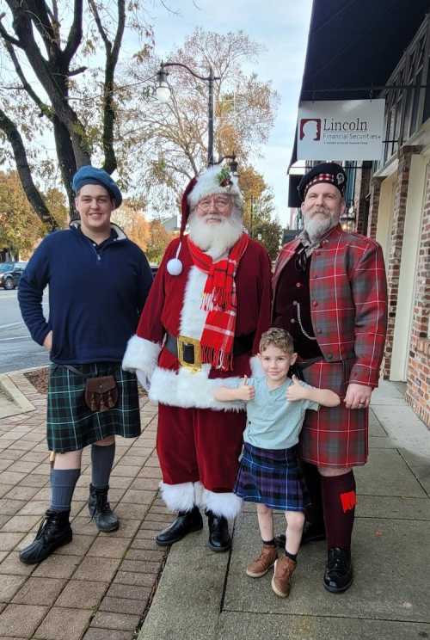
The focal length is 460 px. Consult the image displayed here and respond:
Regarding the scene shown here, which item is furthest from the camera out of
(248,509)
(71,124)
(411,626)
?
(71,124)

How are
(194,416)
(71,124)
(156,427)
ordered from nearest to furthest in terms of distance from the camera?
(194,416), (156,427), (71,124)

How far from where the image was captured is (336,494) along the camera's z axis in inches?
87.4

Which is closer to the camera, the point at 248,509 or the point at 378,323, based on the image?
the point at 378,323

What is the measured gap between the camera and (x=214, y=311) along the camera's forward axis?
235 centimetres

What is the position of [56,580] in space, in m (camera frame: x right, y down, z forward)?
(-0.80, 1.31, 2.33)

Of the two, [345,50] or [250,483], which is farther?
[345,50]

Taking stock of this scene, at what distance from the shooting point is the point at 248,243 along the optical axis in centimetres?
249

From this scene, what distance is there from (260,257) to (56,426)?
145cm

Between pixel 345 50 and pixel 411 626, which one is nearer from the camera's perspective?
pixel 411 626

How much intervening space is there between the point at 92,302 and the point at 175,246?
0.55m

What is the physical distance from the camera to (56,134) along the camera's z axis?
19.2ft

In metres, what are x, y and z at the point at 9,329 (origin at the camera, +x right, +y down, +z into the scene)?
(-5.34, 0.23, 12.00)

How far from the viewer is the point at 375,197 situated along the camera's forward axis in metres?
7.14

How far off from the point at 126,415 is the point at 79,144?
409 cm

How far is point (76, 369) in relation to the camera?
256cm

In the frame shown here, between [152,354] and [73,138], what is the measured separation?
4.12 m

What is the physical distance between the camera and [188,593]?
2199 millimetres

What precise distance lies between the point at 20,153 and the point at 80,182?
3995mm

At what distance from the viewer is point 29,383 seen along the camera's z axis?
6215mm

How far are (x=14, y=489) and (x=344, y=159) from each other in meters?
4.84

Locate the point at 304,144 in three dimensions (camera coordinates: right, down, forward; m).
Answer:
(1.08, -2.11, 5.59)

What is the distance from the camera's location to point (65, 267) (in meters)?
2.50
